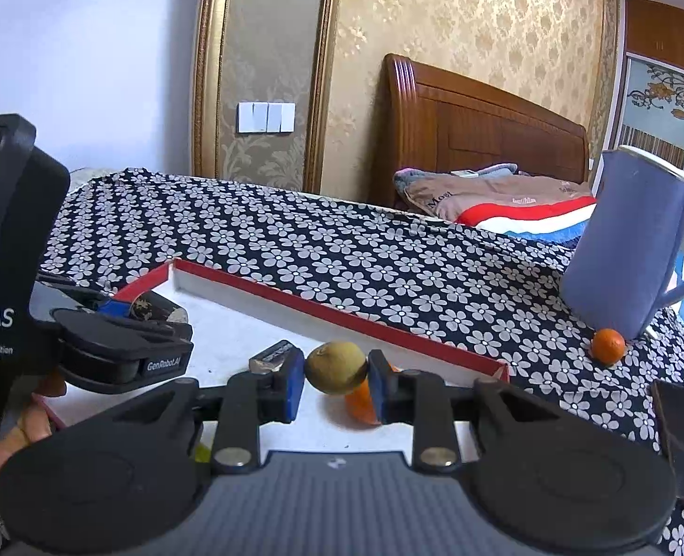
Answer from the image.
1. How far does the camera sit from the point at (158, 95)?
Around 82.0 cm.
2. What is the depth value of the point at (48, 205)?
Around 8.0 cm.
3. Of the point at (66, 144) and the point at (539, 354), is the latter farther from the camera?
No.
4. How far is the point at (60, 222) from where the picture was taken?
Around 43.9 cm.
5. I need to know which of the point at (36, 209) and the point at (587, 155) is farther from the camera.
The point at (587, 155).
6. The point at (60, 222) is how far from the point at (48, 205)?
Around 52.5 cm.
